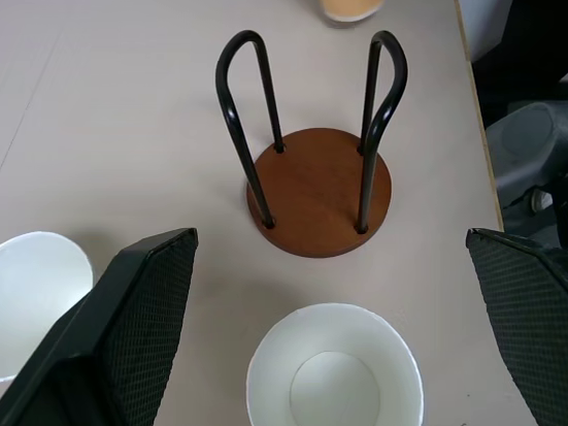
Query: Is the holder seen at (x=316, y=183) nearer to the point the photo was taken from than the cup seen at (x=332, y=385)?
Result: No
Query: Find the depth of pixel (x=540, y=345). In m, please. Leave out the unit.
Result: 0.073
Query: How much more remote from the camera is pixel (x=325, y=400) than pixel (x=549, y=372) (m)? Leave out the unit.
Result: 0.165
